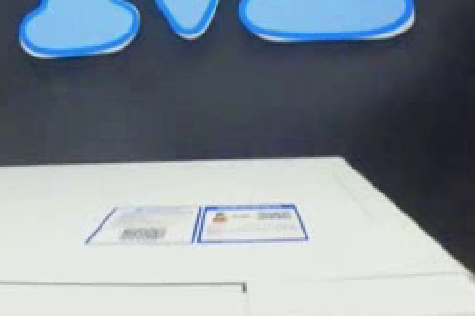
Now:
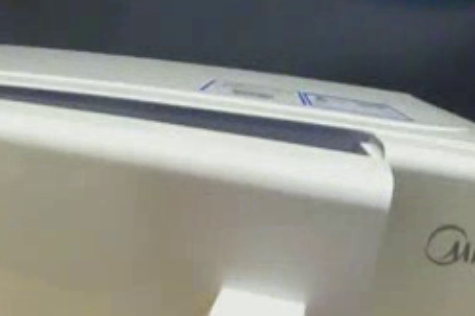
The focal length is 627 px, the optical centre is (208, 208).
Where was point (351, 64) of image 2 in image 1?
[283, 126]
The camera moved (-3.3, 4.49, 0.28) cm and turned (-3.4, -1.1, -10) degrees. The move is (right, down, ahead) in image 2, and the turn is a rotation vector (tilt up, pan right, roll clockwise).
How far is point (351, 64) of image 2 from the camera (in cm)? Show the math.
Match in image 1: (283, 126)
Lens distortion: too large to triangulate
Depth by eye ≈ 52.8 cm
